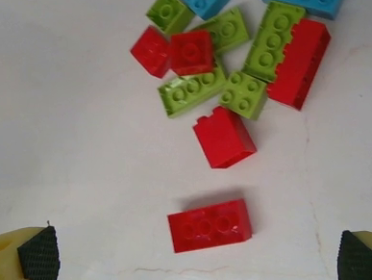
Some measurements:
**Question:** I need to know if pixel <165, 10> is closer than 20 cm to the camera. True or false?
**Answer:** False

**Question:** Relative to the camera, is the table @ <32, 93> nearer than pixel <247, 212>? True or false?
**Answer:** False

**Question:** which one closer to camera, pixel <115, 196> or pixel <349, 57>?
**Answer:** Pixel <349, 57>

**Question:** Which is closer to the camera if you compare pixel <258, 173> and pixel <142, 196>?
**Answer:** Pixel <258, 173>

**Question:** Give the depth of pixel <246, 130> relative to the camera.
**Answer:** About 31.4 cm

